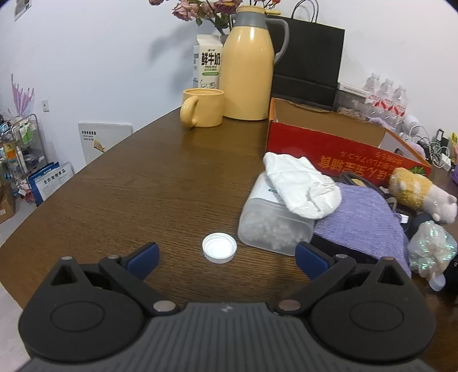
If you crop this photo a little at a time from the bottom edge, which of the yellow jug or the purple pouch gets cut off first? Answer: the purple pouch
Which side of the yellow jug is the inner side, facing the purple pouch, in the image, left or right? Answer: right
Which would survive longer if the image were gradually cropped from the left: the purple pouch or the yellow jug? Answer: the purple pouch
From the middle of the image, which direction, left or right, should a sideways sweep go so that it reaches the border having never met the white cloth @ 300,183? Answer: left
